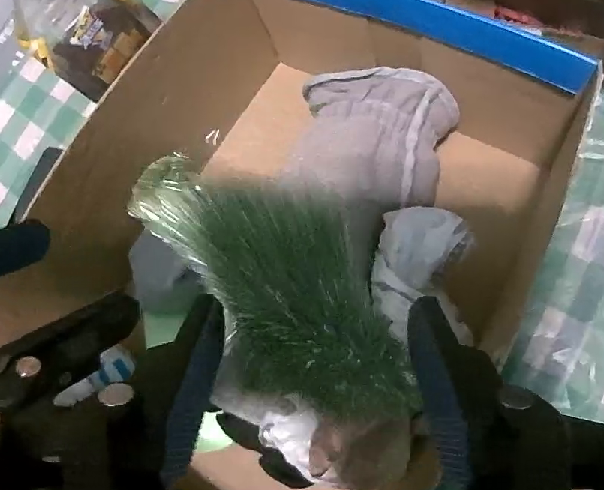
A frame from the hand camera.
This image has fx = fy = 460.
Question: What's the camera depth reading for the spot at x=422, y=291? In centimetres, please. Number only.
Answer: 20.6

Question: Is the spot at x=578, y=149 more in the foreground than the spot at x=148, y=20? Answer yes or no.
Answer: Yes

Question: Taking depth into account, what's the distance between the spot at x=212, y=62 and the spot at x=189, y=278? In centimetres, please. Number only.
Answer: 14.0

